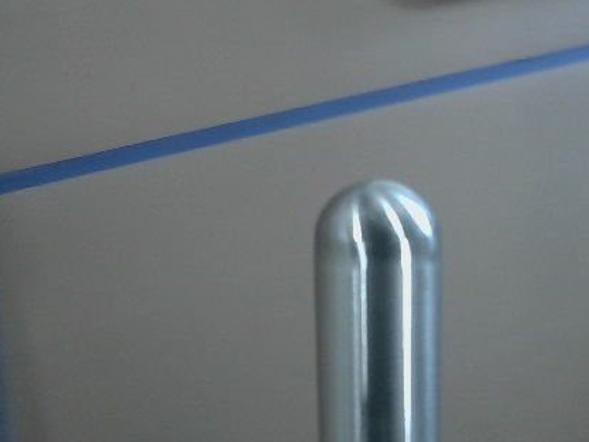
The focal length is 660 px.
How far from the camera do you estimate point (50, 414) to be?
0.329 metres

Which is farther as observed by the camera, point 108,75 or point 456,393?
point 456,393

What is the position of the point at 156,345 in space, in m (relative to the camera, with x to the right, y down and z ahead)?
(-0.069, 0.062, 0.338)

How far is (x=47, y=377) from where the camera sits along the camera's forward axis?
1.080 feet

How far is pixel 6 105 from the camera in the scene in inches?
12.90

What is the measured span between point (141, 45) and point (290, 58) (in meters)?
0.077

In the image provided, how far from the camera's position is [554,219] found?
37.4cm

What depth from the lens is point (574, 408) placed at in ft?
1.223

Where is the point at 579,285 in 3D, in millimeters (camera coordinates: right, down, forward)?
(166, 38, 376)

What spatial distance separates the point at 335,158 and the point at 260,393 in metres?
0.129

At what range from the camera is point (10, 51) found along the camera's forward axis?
1.077 ft

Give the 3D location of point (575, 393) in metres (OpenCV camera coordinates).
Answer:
(0.161, 0.099, 0.373)

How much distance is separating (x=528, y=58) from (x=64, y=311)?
288 mm

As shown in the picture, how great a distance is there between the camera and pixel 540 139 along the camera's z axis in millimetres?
373

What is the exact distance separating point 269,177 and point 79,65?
11.0 cm

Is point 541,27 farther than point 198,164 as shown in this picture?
Yes

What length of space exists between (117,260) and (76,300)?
27mm

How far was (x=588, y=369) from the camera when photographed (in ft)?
1.231

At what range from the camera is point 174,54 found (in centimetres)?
34.1

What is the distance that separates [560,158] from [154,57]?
23.5cm
